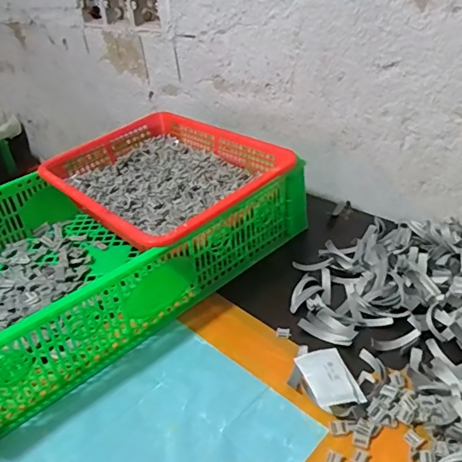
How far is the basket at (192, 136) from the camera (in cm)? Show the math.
Opposite edges: (38, 173), (297, 158)
Physical size ≈ 34.5 cm
Size in pixels = √((297 − 38)² + (173 − 158)²) = 259 px
Focal length ≈ 480 px
Depth = focal length × physical size ÷ size in pixels = 480 × 34.5 ÷ 259 = 63.9 cm
